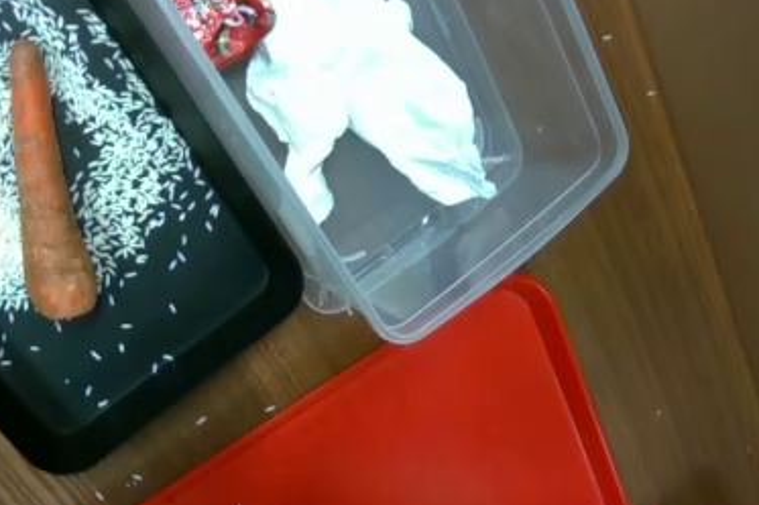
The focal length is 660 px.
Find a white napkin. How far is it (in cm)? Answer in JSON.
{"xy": [344, 72], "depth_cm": 37.4}
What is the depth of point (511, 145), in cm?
44.9
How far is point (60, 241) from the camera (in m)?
0.343
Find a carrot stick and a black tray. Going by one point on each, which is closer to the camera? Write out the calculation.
Carrot stick: pixel (60, 282), depth ≈ 34.3 cm
Black tray: pixel (237, 288), depth ≈ 41.5 cm
Comparison: 34.3 < 41.5
Closer: carrot stick
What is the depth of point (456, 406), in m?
0.491
